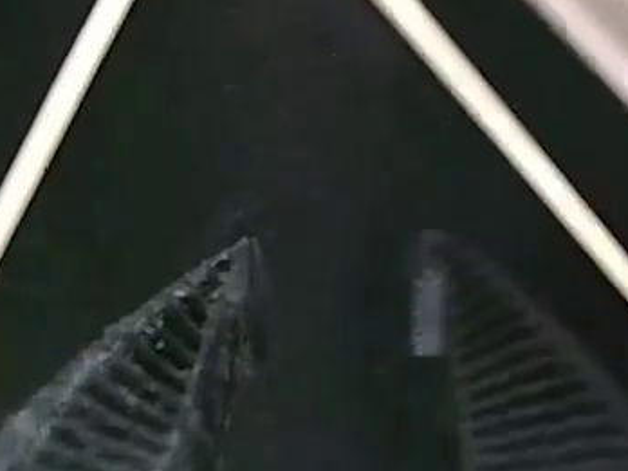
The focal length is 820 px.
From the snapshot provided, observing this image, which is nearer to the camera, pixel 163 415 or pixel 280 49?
pixel 163 415

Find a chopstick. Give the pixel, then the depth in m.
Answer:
(444, 71), 0.195 m

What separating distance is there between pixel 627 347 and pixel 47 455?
161 mm

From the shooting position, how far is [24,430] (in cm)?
9.5

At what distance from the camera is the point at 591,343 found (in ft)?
0.69

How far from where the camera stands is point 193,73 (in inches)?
7.39

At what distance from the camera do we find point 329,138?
193 millimetres

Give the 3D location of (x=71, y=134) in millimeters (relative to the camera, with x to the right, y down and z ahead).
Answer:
(-55, -23, 186)

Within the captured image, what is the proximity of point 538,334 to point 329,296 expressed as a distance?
0.09 m

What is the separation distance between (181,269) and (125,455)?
0.10 metres

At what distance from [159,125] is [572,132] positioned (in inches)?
3.98

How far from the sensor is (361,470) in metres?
0.20

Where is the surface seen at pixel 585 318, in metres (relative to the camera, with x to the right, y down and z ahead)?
(0.068, 0.021, 0.208)

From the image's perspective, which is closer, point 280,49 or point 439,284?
point 439,284

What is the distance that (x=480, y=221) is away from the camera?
201 millimetres

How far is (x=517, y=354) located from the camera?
0.348 feet

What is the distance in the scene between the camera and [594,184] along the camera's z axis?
0.20 metres

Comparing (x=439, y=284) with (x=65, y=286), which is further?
(x=65, y=286)
